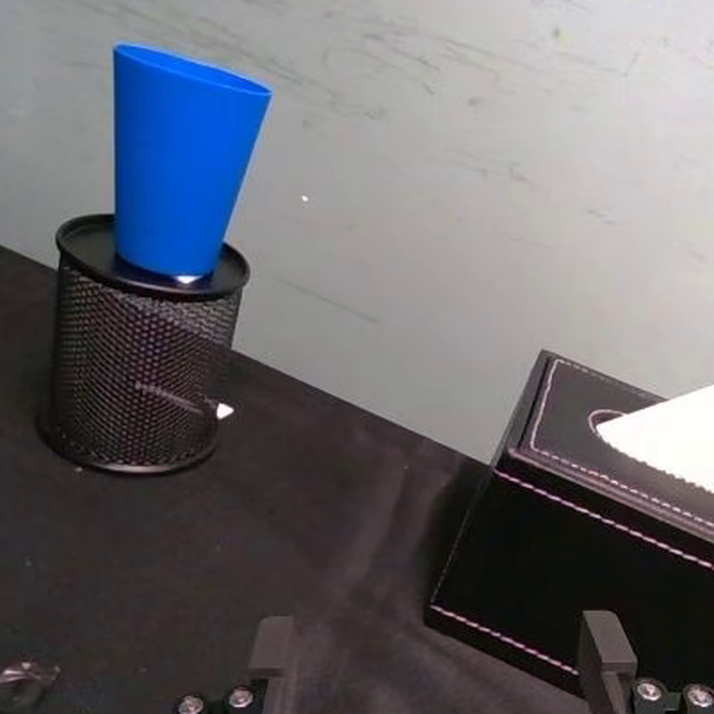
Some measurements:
Would a ruler show the blue cup as wider than 6.5 centimeters? Answer yes or no.

no

The blue cup: how long? Answer in a sentence.

It comes to about 9.2 centimeters.

